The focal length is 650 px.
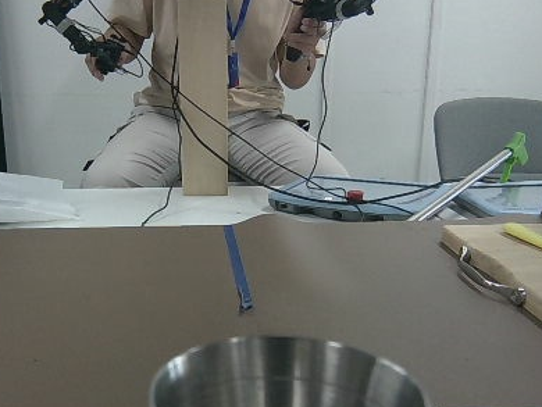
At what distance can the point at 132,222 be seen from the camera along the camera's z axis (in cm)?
111.5

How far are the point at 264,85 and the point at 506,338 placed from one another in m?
1.363

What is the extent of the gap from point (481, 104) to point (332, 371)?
2.028 metres

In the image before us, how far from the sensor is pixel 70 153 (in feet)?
8.272

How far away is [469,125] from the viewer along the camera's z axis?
2.143m

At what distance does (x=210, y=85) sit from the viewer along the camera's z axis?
1281 mm

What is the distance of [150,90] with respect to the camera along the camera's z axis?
1779 millimetres

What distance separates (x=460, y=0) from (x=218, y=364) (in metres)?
2.646

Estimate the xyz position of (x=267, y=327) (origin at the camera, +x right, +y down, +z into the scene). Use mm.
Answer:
(-2, 89, 463)

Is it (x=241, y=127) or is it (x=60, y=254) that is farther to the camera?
(x=241, y=127)

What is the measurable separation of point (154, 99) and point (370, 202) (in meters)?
0.826

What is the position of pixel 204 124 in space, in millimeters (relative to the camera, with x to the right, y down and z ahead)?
(-132, -157, 1288)

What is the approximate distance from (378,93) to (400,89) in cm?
9.2

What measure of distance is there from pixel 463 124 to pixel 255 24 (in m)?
0.824

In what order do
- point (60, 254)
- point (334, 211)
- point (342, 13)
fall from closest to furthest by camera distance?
1. point (60, 254)
2. point (334, 211)
3. point (342, 13)

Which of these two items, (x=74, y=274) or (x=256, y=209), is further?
(x=256, y=209)

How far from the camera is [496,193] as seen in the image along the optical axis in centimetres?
122.2

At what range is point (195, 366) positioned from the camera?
0.825 ft

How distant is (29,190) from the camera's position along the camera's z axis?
114.6 centimetres

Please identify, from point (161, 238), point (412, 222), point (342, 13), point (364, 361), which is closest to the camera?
point (364, 361)

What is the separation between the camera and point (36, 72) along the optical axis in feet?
7.977

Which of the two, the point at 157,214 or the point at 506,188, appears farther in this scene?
the point at 506,188

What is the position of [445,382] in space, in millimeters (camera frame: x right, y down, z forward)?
(105, 108, 391)
